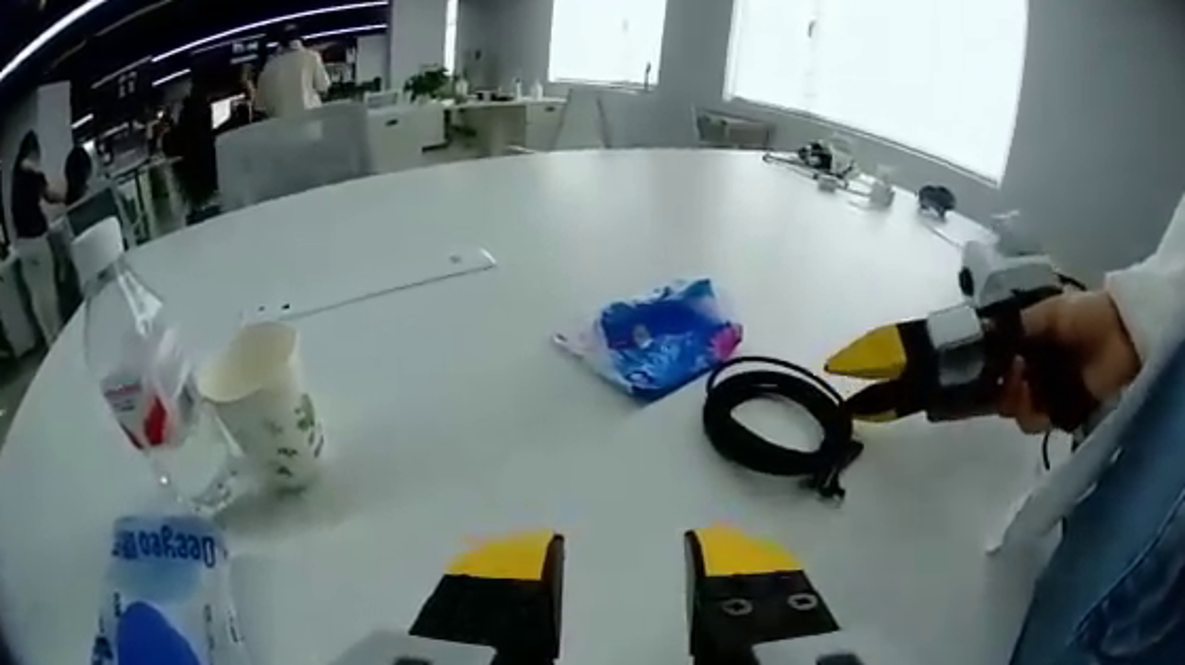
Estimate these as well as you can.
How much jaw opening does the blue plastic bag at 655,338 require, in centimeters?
about 7.6 centimeters
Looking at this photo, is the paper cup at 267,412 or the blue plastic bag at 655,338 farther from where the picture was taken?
the blue plastic bag
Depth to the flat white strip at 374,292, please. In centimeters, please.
about 39.8 centimeters
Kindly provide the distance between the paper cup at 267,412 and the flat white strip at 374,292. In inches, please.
about 10.2 inches
